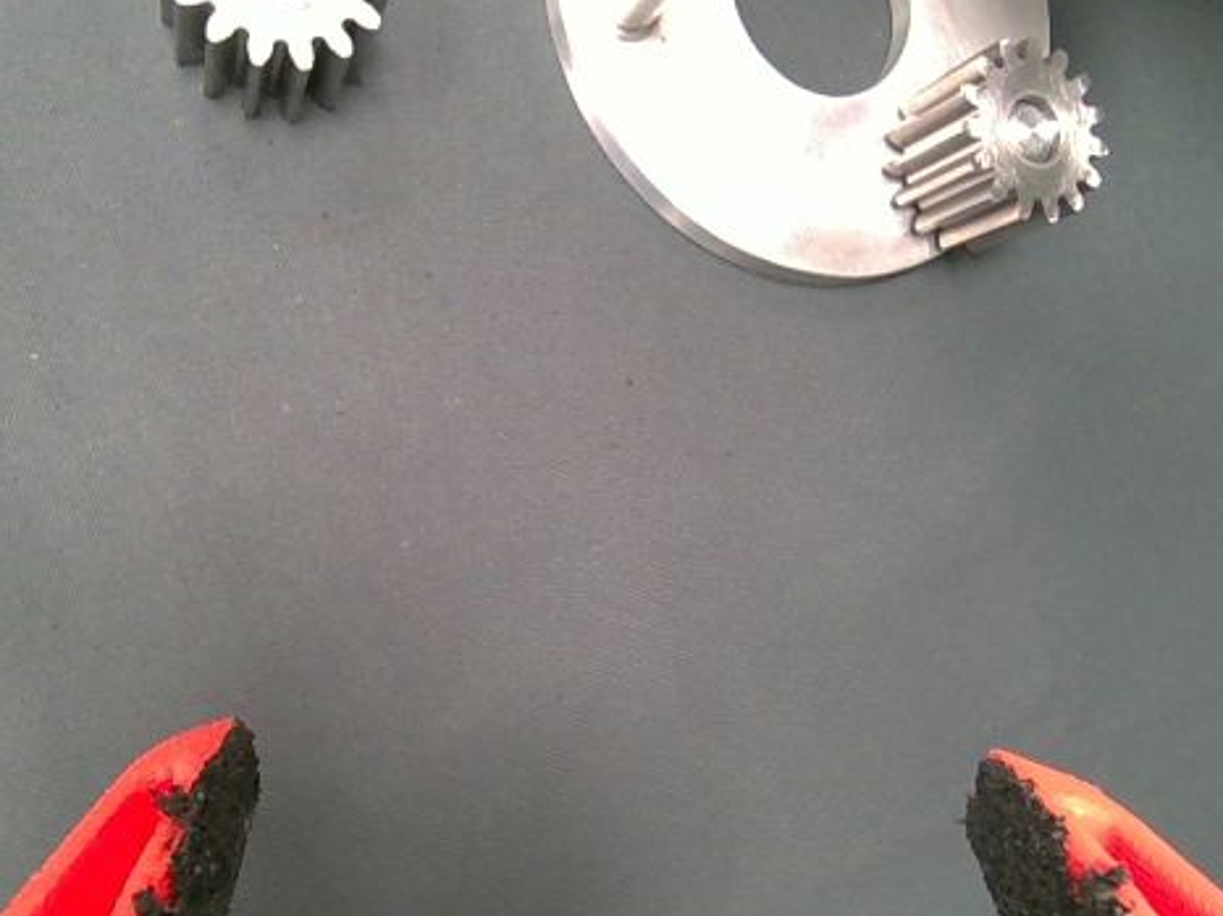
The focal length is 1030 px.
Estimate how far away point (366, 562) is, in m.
0.209
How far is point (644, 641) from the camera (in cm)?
22.8
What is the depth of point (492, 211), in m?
0.220
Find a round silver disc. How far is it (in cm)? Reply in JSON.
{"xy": [762, 166], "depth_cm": 23.6}
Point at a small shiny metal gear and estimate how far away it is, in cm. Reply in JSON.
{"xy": [995, 140], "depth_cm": 22.4}
